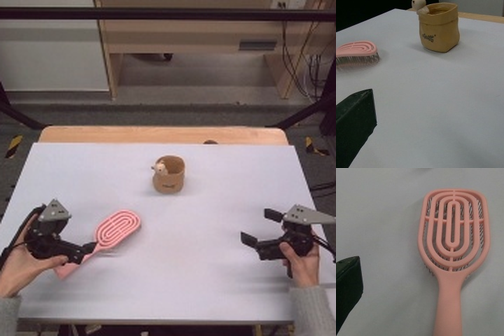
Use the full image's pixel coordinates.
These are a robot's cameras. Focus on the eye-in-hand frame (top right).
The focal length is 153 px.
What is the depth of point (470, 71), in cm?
25.2
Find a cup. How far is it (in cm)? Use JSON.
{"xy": [439, 27], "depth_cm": 27.5}
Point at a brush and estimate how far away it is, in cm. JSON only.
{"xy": [346, 54], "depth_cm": 30.5}
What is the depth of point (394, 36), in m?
0.42
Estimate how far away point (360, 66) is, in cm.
32.2
